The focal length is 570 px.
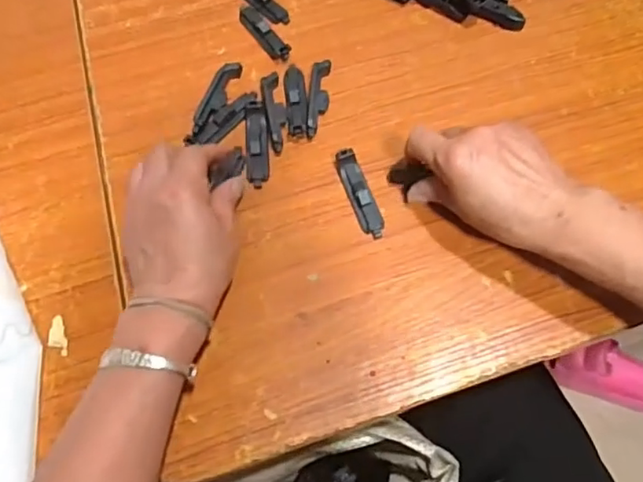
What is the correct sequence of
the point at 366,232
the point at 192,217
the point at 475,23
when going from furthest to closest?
1. the point at 475,23
2. the point at 366,232
3. the point at 192,217

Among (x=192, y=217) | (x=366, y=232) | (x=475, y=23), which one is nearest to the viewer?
(x=192, y=217)

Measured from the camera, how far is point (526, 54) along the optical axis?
0.496 m

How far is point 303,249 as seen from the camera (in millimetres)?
444

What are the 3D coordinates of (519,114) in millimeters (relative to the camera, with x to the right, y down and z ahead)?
(170, -109, 472)

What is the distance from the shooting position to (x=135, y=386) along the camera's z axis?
34.7 cm

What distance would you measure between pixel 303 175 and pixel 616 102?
279 mm

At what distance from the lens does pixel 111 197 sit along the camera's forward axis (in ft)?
1.557

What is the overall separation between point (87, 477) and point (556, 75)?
1.505 ft

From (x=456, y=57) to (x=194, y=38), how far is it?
9.55 inches

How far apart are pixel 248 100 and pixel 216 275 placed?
176 millimetres

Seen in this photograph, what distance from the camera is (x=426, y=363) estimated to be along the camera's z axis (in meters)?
0.412

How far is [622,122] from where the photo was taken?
0.464 metres

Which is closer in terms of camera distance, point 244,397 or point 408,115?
point 244,397

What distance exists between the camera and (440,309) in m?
0.425

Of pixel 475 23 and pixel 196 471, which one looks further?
pixel 475 23

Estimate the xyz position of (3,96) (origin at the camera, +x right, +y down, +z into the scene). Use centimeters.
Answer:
(-27.8, -12.9, 51.5)

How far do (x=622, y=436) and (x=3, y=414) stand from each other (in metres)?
0.972

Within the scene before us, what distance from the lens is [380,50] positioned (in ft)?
1.648

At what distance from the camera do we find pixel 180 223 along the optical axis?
38.4 centimetres

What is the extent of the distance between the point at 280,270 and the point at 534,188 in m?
0.195

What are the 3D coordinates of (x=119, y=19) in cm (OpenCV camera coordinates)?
(-18.8, -20.9, 53.5)

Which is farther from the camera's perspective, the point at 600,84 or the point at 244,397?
the point at 600,84
